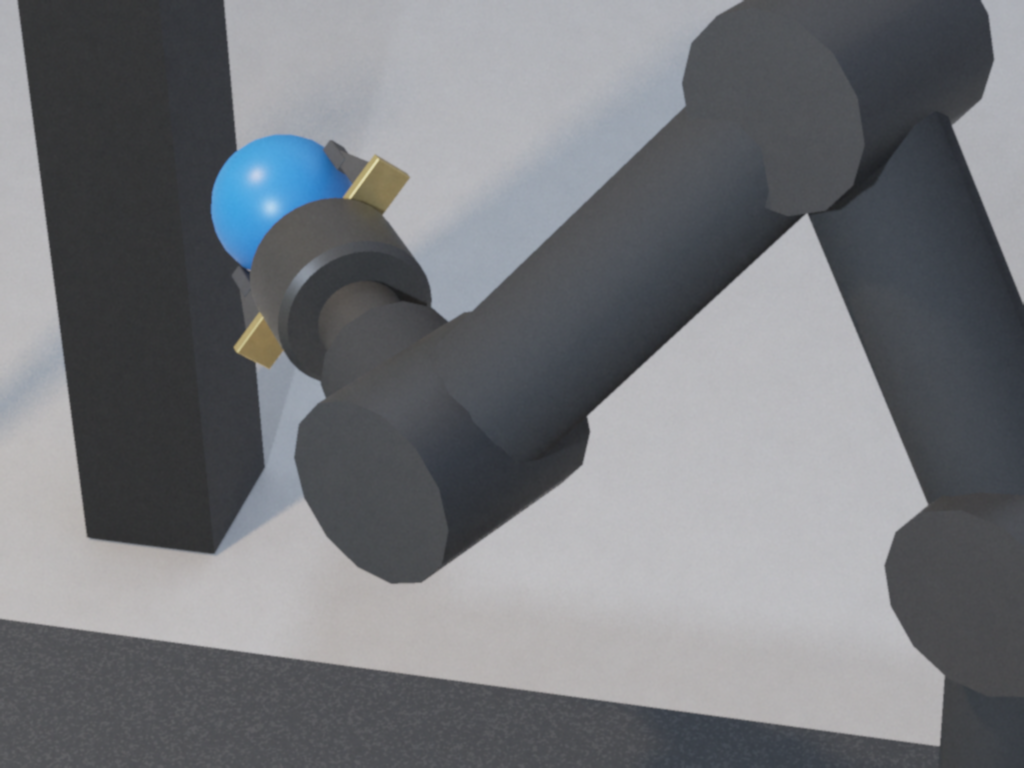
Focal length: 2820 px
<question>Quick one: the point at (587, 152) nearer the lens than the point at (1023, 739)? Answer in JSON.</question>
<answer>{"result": false}</answer>
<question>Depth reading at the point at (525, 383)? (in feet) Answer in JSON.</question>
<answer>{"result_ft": 3.8}</answer>
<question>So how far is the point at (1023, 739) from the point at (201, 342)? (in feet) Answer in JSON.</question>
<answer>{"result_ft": 5.4}</answer>
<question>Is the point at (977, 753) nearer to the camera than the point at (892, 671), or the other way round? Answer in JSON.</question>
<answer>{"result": "point at (977, 753)"}</answer>
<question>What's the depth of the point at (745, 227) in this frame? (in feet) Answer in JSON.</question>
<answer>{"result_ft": 3.7}</answer>
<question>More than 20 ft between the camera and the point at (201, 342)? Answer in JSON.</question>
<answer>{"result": false}</answer>
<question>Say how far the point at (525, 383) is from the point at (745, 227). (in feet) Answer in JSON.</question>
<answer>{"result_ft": 0.4}</answer>
